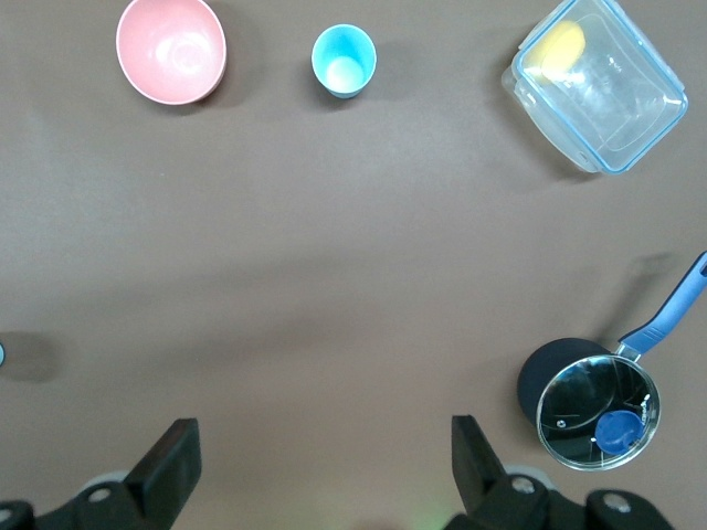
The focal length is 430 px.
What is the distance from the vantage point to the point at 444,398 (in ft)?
2.18

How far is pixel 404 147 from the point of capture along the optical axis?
59.9 cm

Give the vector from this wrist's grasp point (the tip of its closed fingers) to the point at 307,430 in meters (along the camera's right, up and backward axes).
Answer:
(-0.065, -0.197, -0.505)

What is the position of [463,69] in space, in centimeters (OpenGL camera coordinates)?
(14.7, 27.1, -58.1)

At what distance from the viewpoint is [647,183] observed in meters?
0.61

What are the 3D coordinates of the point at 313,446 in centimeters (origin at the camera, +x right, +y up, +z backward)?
(-6.8, -28.5, -67.4)

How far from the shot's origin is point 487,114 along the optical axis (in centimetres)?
59.3

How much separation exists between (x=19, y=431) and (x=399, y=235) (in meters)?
0.66

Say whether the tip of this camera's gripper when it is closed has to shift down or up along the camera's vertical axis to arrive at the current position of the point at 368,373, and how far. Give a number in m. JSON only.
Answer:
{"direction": "down", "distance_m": 0.104}

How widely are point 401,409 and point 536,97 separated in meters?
0.48

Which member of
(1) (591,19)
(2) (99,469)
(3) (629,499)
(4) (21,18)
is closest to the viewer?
(3) (629,499)

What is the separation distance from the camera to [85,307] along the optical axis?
630 millimetres

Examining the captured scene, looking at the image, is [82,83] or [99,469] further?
[99,469]

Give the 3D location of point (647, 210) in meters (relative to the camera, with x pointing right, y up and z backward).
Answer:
(0.426, 0.082, -0.618)

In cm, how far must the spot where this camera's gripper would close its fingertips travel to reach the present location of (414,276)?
47.9

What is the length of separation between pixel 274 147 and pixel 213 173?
94mm

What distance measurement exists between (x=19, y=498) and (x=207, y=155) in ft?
2.07

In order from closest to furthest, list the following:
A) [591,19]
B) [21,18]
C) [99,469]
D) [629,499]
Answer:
[629,499] < [591,19] < [21,18] < [99,469]

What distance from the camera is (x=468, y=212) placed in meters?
0.62

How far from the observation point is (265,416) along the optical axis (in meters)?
0.66

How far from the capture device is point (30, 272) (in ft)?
2.03

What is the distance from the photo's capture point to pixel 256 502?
690mm

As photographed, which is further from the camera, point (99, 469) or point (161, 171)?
point (99, 469)

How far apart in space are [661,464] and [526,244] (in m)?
0.44

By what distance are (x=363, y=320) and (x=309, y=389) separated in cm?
13.7

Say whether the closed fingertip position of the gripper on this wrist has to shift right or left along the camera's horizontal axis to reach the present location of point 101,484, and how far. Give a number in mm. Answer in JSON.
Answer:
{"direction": "left", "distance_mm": 54}

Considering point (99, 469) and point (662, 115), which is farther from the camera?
point (99, 469)
